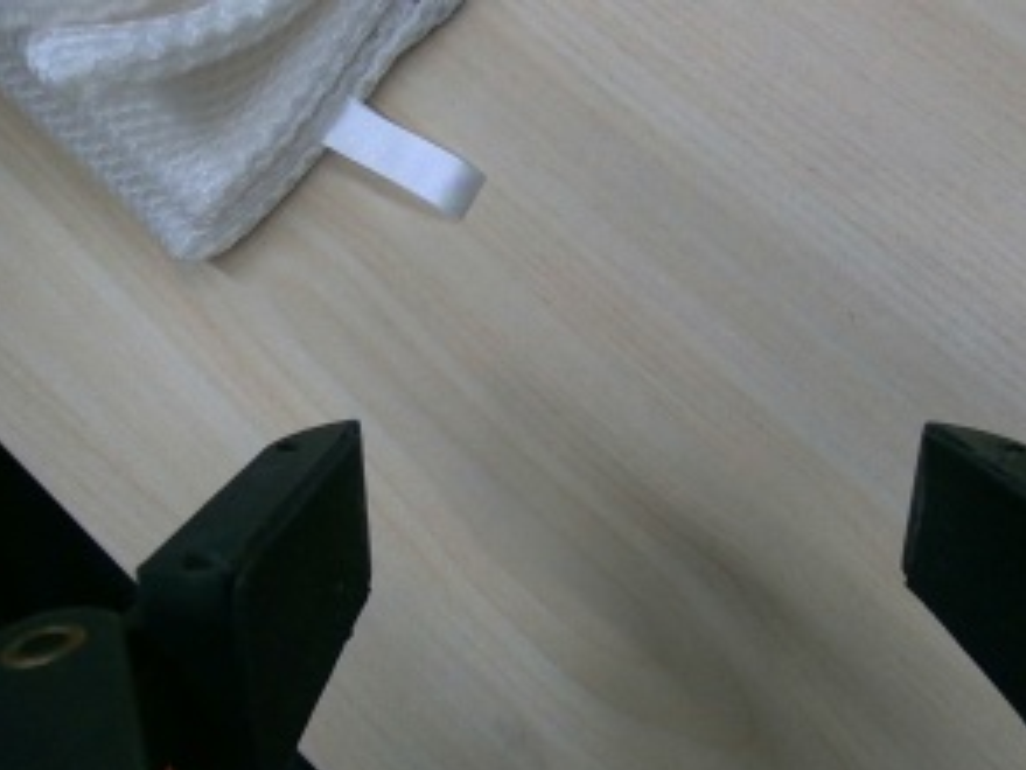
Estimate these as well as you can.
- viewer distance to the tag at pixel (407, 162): 15 centimetres
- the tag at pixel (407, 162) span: 3 centimetres
